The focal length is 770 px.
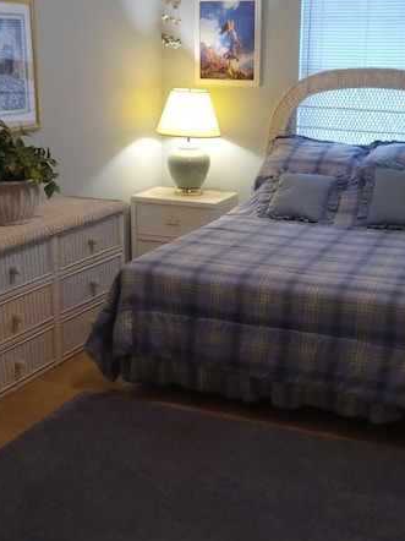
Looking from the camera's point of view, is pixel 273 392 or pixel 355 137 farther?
pixel 355 137

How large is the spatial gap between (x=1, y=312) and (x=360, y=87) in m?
2.54

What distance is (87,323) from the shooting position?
13.0ft

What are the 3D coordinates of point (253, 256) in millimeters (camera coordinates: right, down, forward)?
(230, -61, 3433)

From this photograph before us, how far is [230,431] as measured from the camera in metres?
3.07

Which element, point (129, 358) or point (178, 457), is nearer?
point (178, 457)

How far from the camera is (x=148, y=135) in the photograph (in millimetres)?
5058

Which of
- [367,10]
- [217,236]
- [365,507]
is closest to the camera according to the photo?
[365,507]

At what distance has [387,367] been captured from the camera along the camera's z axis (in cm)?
289

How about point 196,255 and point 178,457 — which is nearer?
point 178,457

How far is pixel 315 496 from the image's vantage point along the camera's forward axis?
2603 millimetres

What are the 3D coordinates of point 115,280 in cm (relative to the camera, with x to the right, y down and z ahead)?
(-38, 5, 336)

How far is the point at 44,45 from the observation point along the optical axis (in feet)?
13.1

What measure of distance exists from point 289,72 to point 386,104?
0.63 m

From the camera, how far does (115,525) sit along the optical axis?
8.00 ft

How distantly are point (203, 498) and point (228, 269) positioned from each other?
1021mm

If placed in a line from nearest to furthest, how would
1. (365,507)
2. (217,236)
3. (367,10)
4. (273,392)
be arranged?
1. (365,507)
2. (273,392)
3. (217,236)
4. (367,10)

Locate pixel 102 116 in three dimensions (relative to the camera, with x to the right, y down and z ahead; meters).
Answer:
(-0.58, -0.89, 4.54)

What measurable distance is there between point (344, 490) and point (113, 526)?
0.81 m

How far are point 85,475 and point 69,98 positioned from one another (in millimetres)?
2258

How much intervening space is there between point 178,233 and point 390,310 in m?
2.03

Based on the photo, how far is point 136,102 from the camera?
487cm

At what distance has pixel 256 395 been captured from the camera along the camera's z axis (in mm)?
3243
